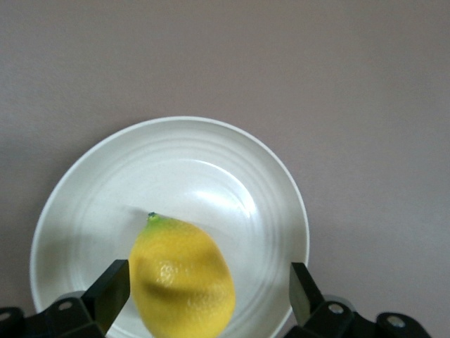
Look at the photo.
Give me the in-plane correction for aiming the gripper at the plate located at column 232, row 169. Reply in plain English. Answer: The end effector points straight at the plate located at column 232, row 169 after shifting 14 mm right and 59 mm up.
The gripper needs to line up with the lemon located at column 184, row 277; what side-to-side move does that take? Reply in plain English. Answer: Centering the tool tip on the lemon located at column 184, row 277 calls for a sideways translation of 14 mm left.
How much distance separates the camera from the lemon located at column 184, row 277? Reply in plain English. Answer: Measured from the camera, the lemon located at column 184, row 277 is 155 mm away.
